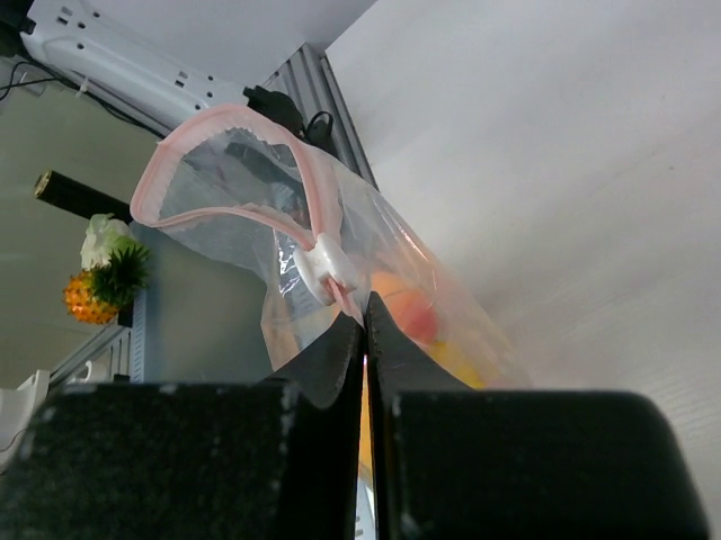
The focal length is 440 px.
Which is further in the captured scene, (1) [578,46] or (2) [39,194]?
(2) [39,194]

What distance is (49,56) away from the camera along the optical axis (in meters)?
0.409

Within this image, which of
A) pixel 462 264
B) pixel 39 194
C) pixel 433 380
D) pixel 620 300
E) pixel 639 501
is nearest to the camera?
pixel 639 501

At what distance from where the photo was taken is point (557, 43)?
0.450 meters

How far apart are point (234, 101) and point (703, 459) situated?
0.520 metres

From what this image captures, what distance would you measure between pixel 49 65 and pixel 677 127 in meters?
0.571

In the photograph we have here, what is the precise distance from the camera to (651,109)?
1.209 ft

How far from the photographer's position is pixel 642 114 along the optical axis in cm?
37.2

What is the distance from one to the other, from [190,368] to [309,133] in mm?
392

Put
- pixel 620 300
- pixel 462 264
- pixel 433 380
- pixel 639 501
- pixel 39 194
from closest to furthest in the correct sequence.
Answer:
pixel 639 501
pixel 433 380
pixel 620 300
pixel 462 264
pixel 39 194

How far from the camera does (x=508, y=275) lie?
0.396 meters

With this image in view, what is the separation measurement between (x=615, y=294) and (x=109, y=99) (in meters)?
0.519

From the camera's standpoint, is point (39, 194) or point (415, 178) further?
point (39, 194)

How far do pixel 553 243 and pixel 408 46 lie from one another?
1.203 ft

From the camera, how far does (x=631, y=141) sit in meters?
0.370

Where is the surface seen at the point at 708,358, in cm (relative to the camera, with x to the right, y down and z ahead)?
(23.5, 7.3, 28.9)

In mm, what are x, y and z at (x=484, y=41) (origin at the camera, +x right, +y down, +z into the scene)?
(142, -250, 514)

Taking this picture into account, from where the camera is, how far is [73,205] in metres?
0.892

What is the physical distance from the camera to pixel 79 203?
895mm

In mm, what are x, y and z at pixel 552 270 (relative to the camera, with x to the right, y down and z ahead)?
(162, 15, 373)

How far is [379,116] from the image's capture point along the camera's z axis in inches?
23.10

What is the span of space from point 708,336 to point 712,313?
17 mm

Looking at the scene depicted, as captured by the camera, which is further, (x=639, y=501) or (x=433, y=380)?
(x=433, y=380)
